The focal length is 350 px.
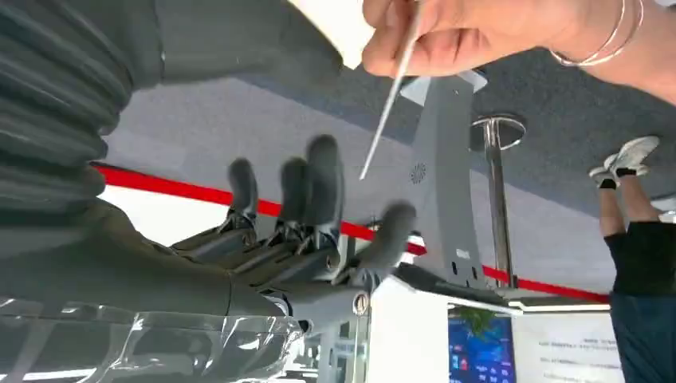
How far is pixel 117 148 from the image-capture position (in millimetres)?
2552

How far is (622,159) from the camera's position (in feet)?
6.625

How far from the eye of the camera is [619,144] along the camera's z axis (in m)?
1.951

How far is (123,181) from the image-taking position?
0.979 m
